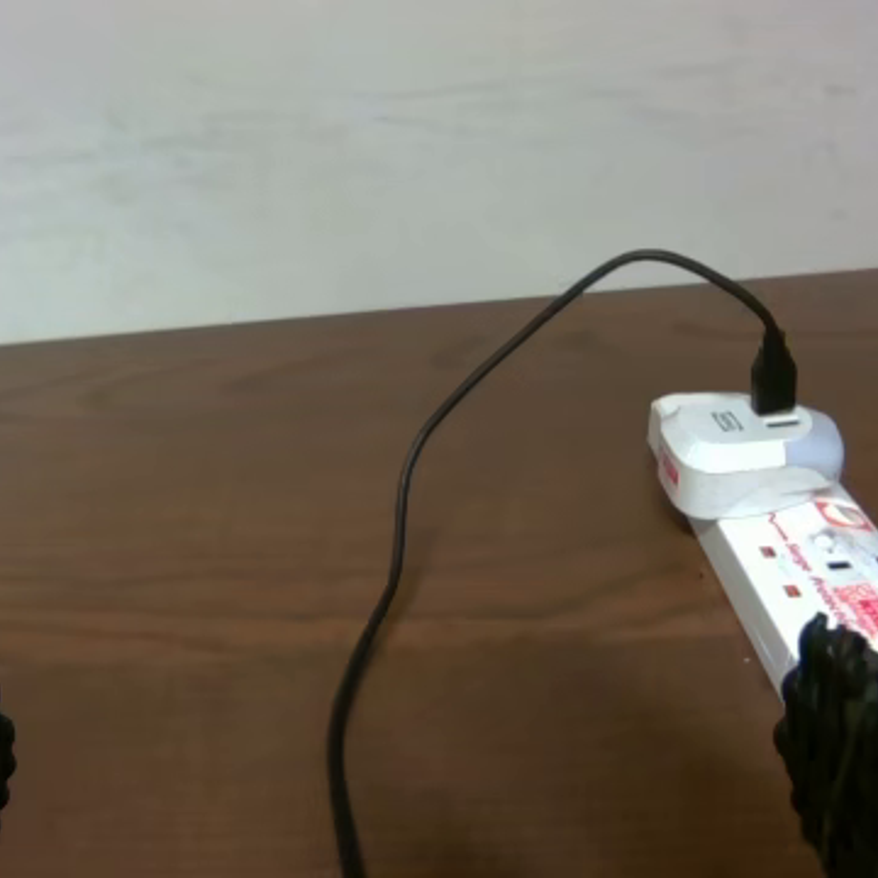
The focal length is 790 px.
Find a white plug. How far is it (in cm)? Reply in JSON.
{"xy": [747, 462], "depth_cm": 31.7}
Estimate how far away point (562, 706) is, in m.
0.291
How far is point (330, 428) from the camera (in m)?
0.473
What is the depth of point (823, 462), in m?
0.318
